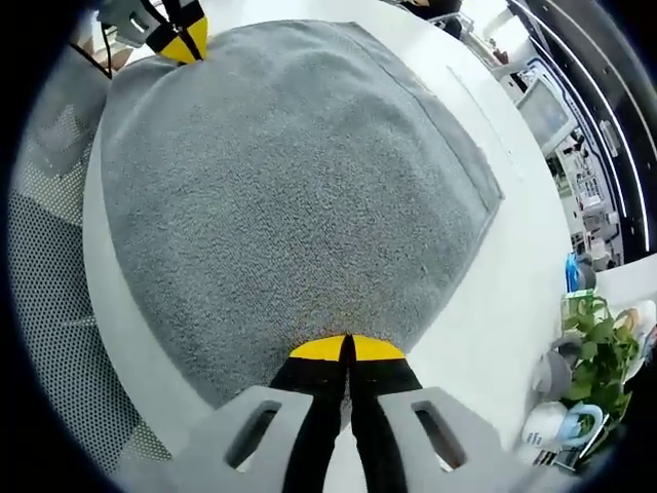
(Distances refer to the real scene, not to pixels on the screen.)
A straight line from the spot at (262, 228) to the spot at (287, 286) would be 3 centimetres long.
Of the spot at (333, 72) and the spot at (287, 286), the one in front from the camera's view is the spot at (287, 286).
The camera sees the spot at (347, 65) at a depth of 17 centimetres.
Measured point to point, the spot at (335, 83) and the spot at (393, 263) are 16 centimetres apart.
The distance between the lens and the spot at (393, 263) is 13 centimetres.
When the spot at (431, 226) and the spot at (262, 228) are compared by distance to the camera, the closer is the spot at (262, 228).
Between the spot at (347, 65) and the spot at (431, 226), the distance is 18 centimetres.
